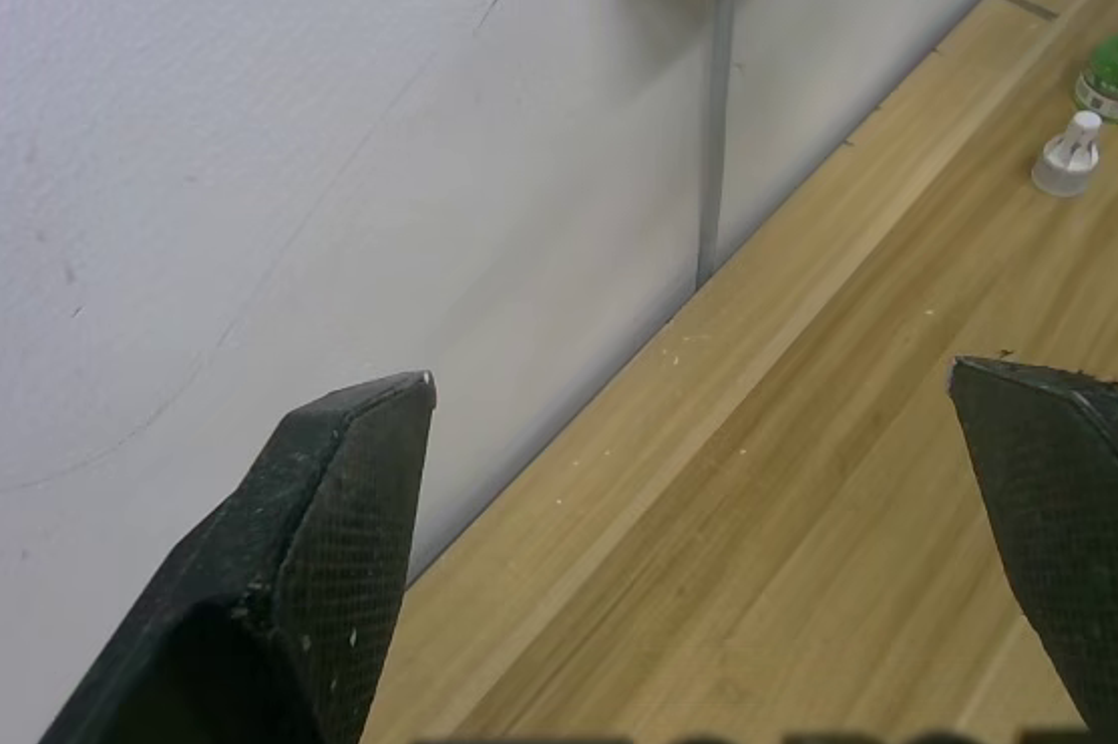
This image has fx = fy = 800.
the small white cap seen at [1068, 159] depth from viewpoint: 39.0 cm
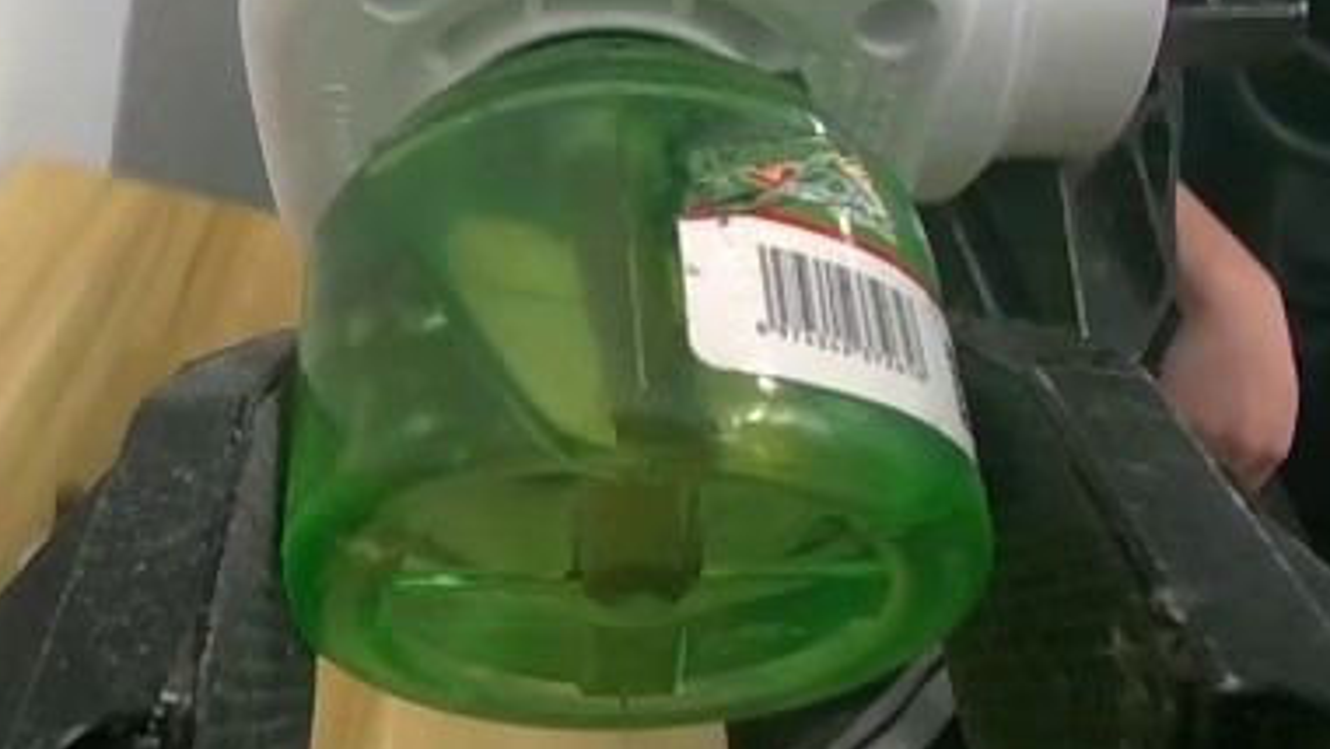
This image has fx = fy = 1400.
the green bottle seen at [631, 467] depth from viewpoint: 7.0 cm
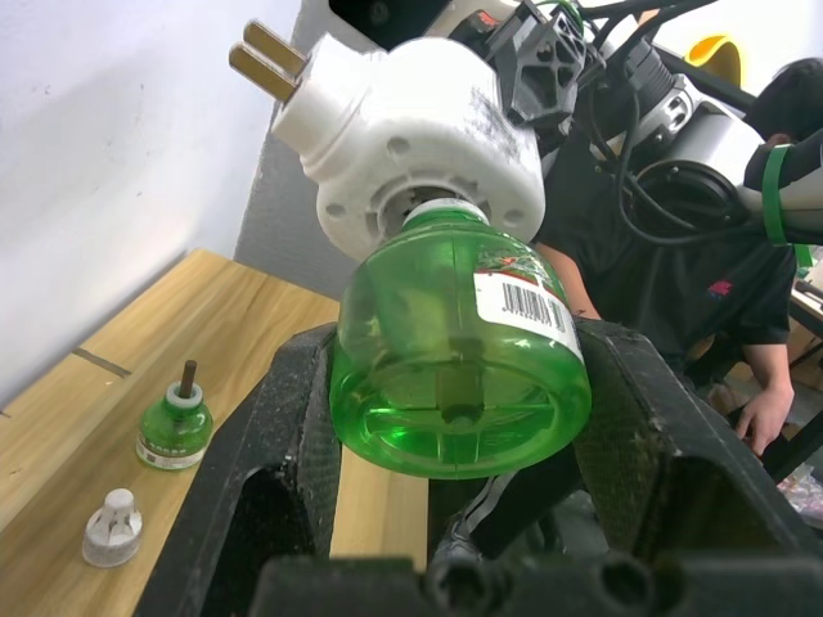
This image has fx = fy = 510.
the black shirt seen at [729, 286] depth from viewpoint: 92.7 cm
